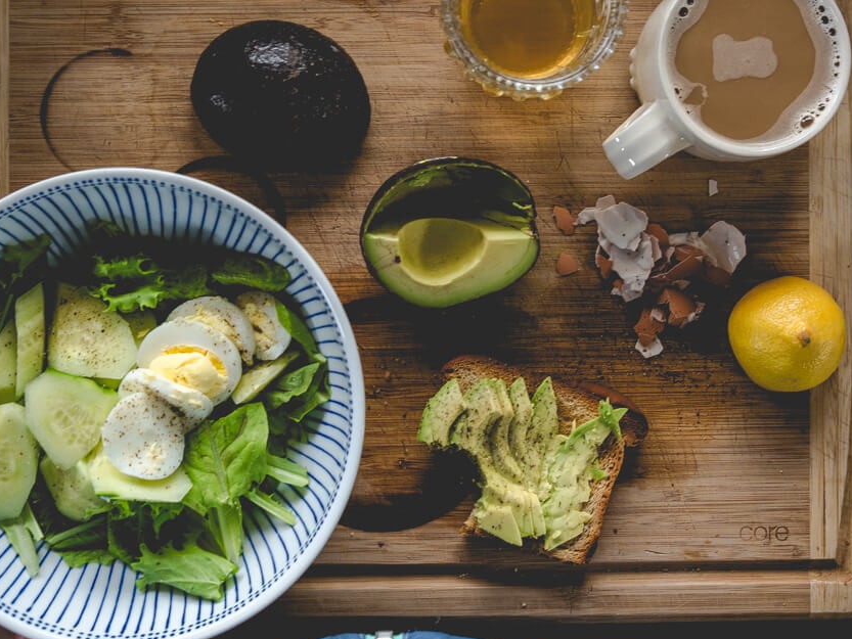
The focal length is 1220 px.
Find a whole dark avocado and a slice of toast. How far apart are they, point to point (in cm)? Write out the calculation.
Whole dark avocado: pixel (281, 96), depth: about 55.3 cm
Slice of toast: pixel (568, 418), depth: about 60.4 cm
Offset in the image plane: about 20.5 cm
Depth offset = 60.4 - 55.3 = 5.1 cm
Total distance = sqrt(offset in the image plane^2 + depth offset^2) = sqrt(20.5^2 + 5.1^2) = 21.1 cm
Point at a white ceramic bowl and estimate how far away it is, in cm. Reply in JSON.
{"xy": [111, 588], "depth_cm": 56.3}
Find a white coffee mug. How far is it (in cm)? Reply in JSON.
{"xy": [673, 89], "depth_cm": 56.4}
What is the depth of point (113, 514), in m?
0.55
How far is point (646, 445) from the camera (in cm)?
61.2
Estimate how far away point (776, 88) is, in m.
0.58
